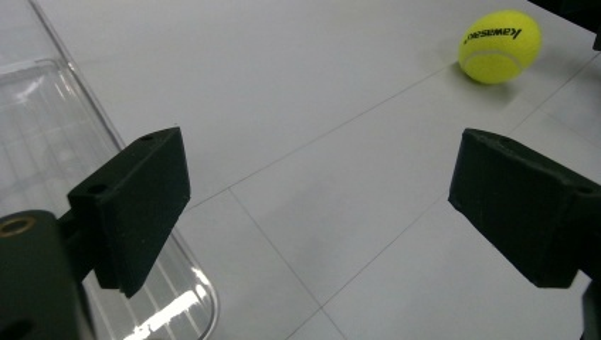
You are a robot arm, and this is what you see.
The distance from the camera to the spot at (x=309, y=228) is 19 cm.
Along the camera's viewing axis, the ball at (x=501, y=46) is 27 cm out.
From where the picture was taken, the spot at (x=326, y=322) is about 16 cm away.
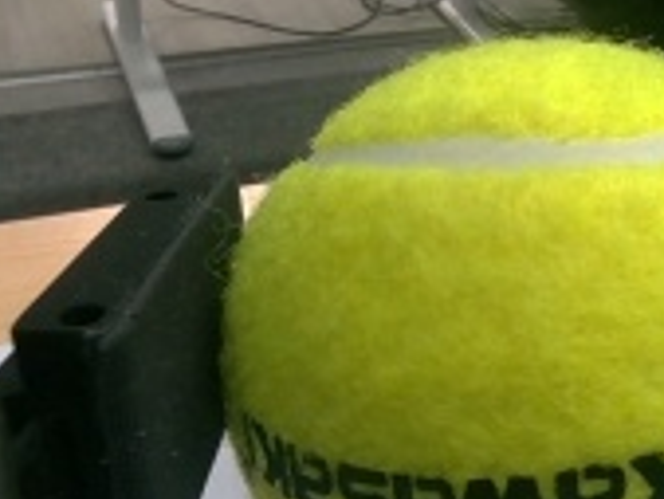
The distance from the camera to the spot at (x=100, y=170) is 160 cm.
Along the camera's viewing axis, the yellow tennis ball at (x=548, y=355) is 7 cm out.
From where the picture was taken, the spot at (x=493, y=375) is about 7 cm away.
